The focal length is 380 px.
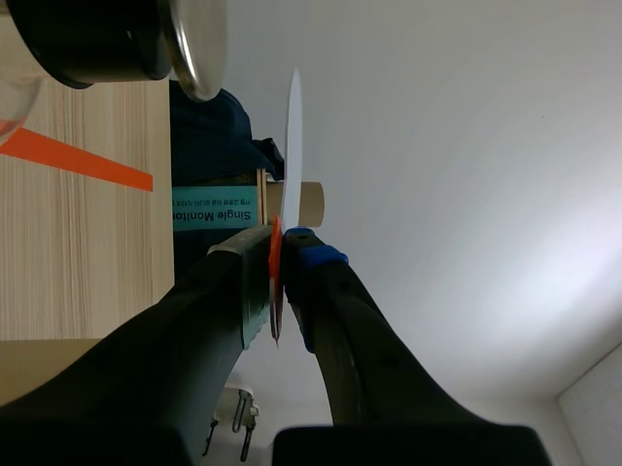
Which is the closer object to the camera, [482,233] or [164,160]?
[164,160]

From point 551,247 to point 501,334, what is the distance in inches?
22.09

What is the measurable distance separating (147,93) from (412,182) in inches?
31.73

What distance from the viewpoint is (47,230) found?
253 mm

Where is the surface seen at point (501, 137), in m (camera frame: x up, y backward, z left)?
(0.243, -0.982, -0.481)

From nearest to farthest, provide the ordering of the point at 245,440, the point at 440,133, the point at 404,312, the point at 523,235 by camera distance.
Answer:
the point at 440,133
the point at 523,235
the point at 404,312
the point at 245,440

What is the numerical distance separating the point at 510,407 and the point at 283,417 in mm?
1326

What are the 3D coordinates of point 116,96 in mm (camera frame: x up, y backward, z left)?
(126, -353, 189)

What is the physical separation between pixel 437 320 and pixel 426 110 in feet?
3.166

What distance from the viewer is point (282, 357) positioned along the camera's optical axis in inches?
72.63

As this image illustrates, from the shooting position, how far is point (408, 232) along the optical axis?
122.5 cm

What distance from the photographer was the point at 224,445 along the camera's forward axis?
7.227 ft

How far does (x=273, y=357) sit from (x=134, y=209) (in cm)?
159.3

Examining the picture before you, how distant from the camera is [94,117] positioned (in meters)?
0.315

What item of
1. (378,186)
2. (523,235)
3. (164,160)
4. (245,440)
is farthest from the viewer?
(245,440)

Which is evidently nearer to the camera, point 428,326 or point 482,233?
point 482,233

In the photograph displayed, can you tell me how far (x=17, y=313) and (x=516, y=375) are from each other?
2199 millimetres

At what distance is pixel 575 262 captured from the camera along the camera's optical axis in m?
1.317

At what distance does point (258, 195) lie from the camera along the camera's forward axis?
58.7cm

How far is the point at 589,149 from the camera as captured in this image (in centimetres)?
100.4

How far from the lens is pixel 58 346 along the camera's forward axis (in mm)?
183

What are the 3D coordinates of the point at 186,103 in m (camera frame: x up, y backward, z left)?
(0.192, -0.569, 0.197)

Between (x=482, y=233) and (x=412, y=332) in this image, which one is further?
(x=412, y=332)
